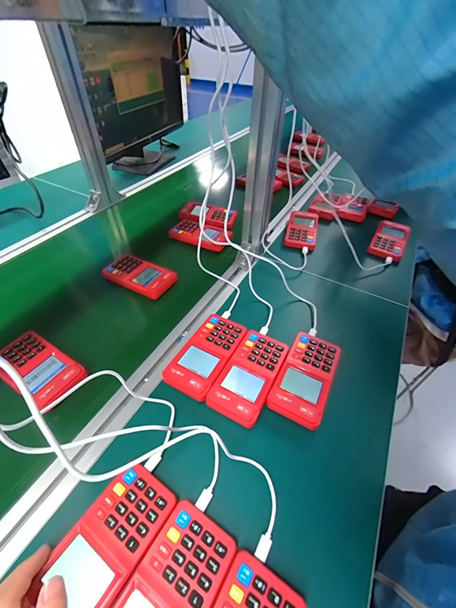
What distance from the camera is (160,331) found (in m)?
1.106

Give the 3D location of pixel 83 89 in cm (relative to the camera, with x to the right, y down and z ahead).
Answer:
(-30.7, -45.5, 57.8)

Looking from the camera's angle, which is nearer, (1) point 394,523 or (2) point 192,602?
(2) point 192,602

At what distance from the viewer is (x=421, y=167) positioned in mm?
129

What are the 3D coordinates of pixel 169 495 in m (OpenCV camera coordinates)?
(-0.060, 0.197, 0.279)

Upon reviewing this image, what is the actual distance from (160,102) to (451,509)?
1.227 metres

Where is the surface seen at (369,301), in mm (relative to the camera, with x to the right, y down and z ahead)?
(278, -5, 532)

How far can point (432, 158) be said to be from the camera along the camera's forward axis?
123mm

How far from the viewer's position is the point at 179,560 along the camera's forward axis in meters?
0.244

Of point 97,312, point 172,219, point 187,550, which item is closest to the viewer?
point 187,550

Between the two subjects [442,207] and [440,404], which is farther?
[440,404]

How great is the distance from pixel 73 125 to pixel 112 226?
252mm

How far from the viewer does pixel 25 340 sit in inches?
16.26

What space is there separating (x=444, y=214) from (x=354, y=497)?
12.80 inches

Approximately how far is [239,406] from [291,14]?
1.102ft

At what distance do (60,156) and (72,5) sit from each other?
1629 millimetres

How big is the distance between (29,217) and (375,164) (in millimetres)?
799

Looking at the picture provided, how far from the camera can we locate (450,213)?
12.0cm

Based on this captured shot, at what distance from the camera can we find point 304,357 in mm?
397

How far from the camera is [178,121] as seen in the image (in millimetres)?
1037

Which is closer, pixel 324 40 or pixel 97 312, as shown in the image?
pixel 324 40

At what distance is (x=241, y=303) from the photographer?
51.9 centimetres

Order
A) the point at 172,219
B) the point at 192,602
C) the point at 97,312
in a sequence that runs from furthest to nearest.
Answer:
the point at 97,312 → the point at 172,219 → the point at 192,602
